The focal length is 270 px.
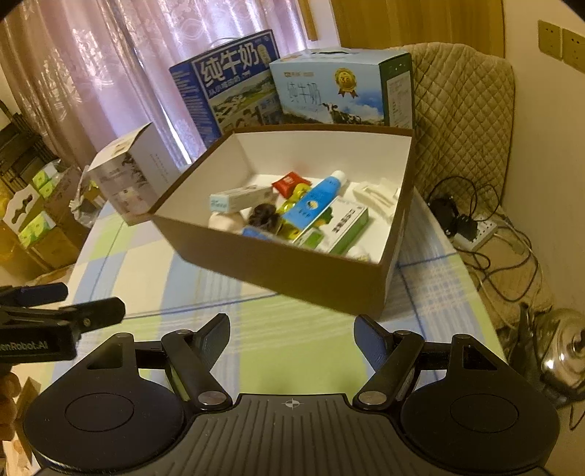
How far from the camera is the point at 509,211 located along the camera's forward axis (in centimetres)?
69.0

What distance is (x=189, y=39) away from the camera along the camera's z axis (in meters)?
1.00

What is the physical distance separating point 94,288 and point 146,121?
125.9cm

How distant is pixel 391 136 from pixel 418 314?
25.2 centimetres

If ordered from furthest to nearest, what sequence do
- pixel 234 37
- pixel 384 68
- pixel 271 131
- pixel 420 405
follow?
pixel 234 37
pixel 271 131
pixel 384 68
pixel 420 405

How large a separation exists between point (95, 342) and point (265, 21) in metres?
1.40

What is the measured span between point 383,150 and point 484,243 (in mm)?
526

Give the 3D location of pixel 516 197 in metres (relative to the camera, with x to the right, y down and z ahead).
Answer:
(0.709, -0.179, 0.637)

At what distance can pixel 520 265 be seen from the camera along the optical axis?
1.933 feet

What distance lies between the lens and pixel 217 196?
1.280 feet

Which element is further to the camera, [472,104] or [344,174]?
[472,104]

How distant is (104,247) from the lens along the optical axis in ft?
1.83

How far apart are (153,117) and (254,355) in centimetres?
151.9

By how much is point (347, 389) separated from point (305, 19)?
3.378 ft

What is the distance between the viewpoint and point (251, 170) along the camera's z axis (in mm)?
559

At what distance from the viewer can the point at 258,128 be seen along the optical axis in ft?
1.50

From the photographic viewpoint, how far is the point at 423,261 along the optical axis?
1.119ft

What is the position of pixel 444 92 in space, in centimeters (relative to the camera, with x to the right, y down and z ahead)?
(36.6, -38.9, 50.1)

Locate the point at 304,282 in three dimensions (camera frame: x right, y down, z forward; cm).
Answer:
(1.4, 3.2, 30.2)

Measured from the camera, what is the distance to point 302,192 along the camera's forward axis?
45.4 cm

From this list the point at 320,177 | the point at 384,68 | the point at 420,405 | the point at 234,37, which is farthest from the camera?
the point at 234,37

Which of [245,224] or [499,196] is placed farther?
[499,196]

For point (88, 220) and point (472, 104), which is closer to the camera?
point (472, 104)
